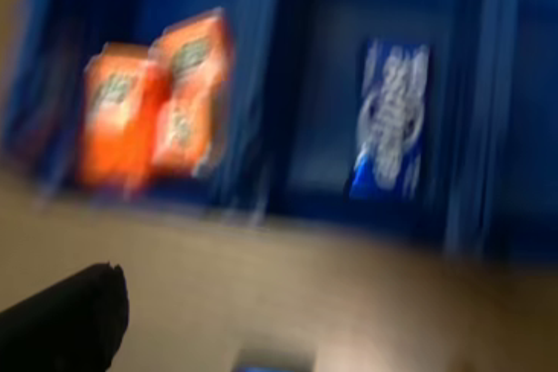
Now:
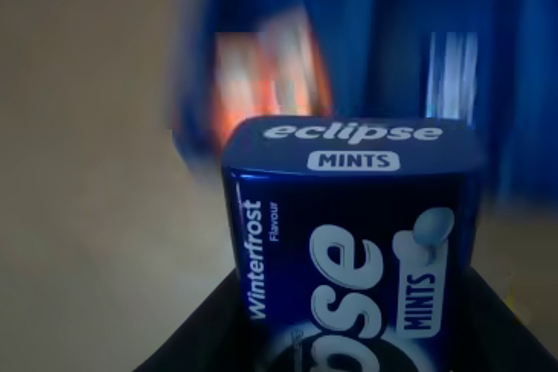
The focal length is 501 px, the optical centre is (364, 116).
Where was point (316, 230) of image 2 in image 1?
moved
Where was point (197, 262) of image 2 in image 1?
hidden
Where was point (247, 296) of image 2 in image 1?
on the gripper
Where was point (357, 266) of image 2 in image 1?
moved
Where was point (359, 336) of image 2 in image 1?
moved
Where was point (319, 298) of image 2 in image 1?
moved
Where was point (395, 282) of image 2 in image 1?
moved
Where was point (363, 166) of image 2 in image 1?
moved
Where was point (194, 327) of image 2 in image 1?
on the gripper
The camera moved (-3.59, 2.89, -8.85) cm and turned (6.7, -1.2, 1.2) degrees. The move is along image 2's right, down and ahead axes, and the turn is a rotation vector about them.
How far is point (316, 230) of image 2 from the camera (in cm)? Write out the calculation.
Same point in image 1: it moved, so can't triangulate
Depth ≈ 6.5 cm
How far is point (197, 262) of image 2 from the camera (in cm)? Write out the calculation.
Same point in image 1: hidden, so can't triangulate
Depth ≈ 34.6 cm
